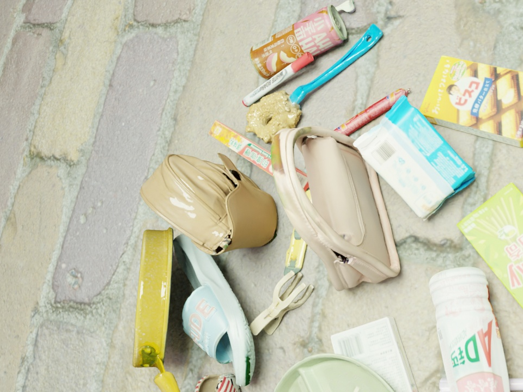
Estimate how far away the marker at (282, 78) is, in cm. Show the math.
Edge pixels: (243, 104), (311, 55)
Actual size across the line of sight ≈ 13.1 cm
Apparent size = √((311 − 243)² + (104 − 55)²) = 84 px
Focal length ≈ 500 px
Depth = focal length × actual size ÷ apparent size = 500 × 13.1 ÷ 84 = 78.0 cm
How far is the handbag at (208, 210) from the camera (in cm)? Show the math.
Edge pixels: (164, 159), (265, 245)
Actual size across the line of sight ≈ 18.1 cm
Apparent size = √((265 − 164)² + (245 − 159)²) = 133 px
Depth = focal length × actual size ÷ apparent size = 500 × 18.1 ÷ 133 = 68.0 cm
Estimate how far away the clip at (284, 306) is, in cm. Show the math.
Edge pixels: (302, 275), (250, 328)
Actual size across the line of sight ≈ 10.2 cm
Apparent size = √((302 − 250)² + (328 − 275)²) = 74 px
Depth = focal length × actual size ÷ apparent size = 500 × 10.2 ÷ 74 = 68.9 cm
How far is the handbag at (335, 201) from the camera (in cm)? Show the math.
Edge pixels: (309, 126), (354, 287)
Actual size across the line of sight ≈ 19.7 cm
Apparent size = √((354 − 309)² + (287 − 126)²) = 167 px
Depth = focal length × actual size ÷ apparent size = 500 × 19.7 ÷ 167 = 59.0 cm
